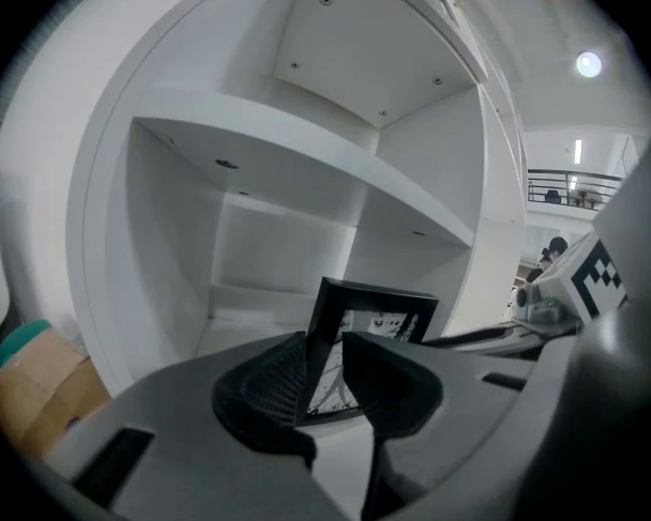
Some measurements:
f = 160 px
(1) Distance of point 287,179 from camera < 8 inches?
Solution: Yes.
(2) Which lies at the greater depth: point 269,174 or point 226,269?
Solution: Point 226,269.
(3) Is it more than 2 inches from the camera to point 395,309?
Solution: Yes.
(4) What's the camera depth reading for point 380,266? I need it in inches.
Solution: Roughly 10.0 inches.
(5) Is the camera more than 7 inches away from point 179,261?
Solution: No.
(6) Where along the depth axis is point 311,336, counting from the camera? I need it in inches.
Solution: Roughly 4.0 inches.
